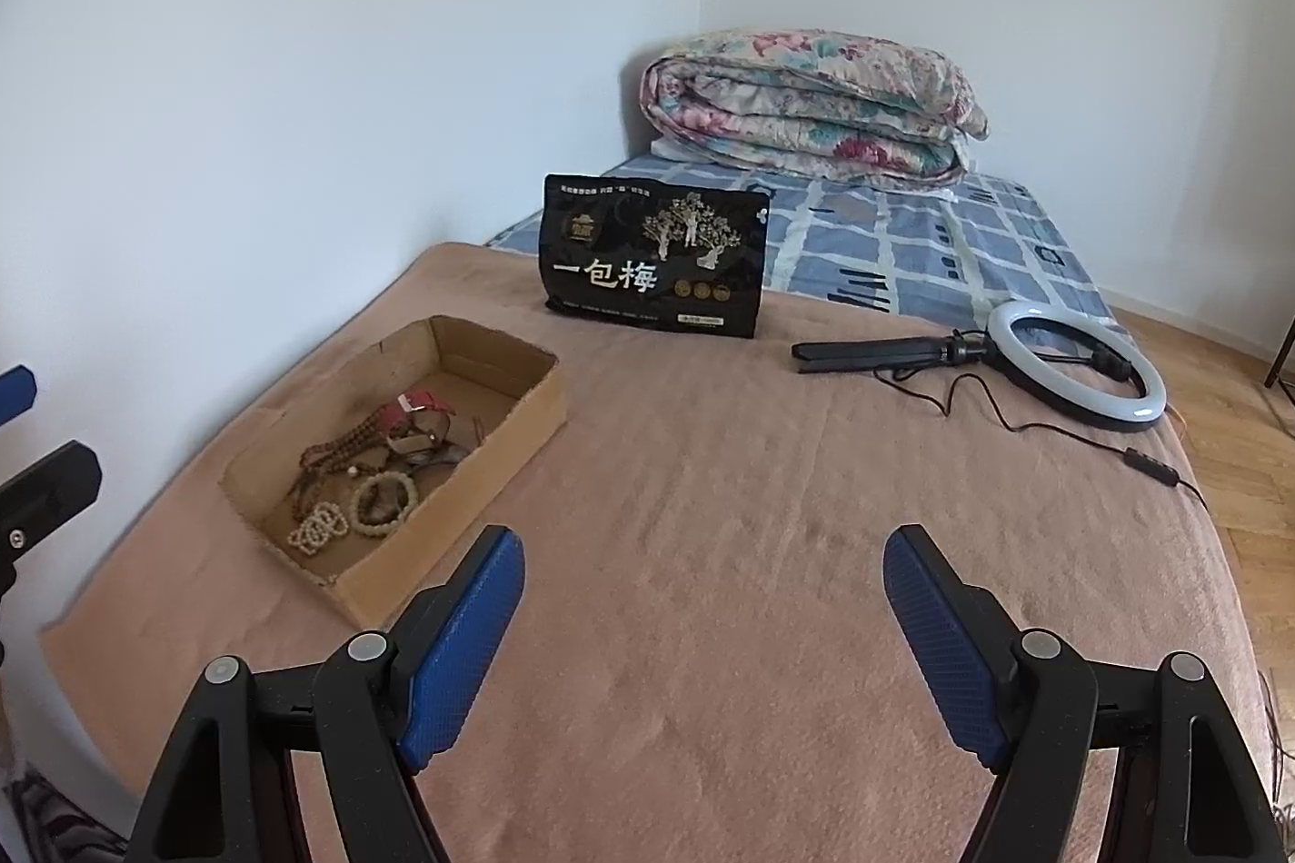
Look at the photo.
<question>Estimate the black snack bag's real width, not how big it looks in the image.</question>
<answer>15.0 centimetres</answer>
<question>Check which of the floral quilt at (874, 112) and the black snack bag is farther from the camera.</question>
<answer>the floral quilt</answer>
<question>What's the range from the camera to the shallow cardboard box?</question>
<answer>47.7 centimetres</answer>
